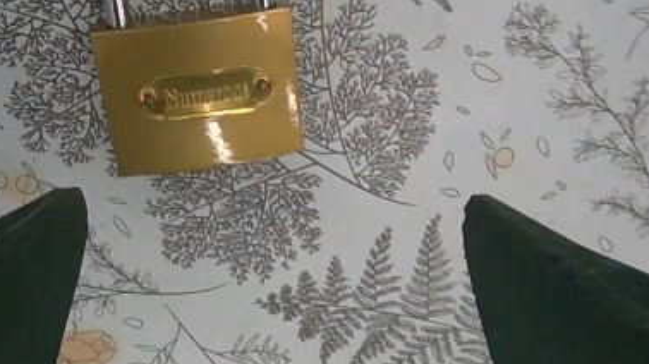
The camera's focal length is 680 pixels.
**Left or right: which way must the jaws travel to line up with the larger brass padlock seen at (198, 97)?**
left

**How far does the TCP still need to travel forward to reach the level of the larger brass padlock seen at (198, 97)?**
4.7 centimeters

